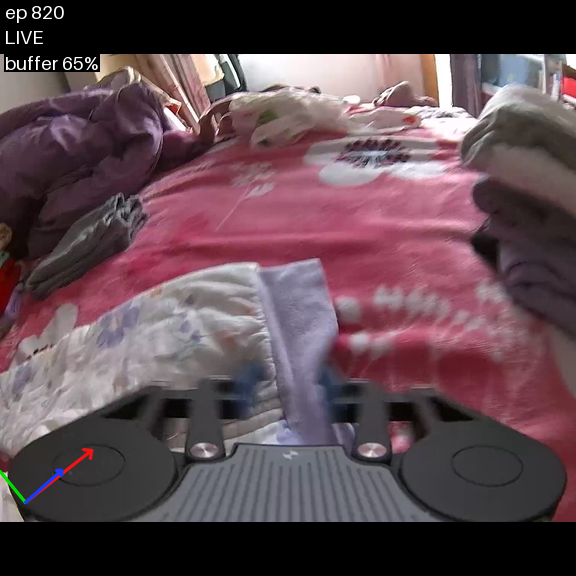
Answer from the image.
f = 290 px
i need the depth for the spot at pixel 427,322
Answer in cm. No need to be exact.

Roughly 16 centimetres from the viewpoint.

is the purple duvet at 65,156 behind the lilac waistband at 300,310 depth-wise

yes

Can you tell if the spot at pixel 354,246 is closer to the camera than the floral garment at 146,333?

no

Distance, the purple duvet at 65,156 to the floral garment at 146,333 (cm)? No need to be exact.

They're about 57 centimetres apart.

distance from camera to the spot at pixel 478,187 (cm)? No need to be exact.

16 centimetres from the camera.

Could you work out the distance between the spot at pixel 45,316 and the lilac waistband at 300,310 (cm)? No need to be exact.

Around 37 centimetres.

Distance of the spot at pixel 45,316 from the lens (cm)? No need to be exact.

29 centimetres or so.

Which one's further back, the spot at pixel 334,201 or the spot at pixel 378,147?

I'd go with the spot at pixel 378,147.

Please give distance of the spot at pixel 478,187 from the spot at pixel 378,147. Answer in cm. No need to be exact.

About 28 centimetres, straight-line.

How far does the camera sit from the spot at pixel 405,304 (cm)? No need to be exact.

18 centimetres, roughly.

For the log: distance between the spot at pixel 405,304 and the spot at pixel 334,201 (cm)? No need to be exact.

Straight line: 16 centimetres.

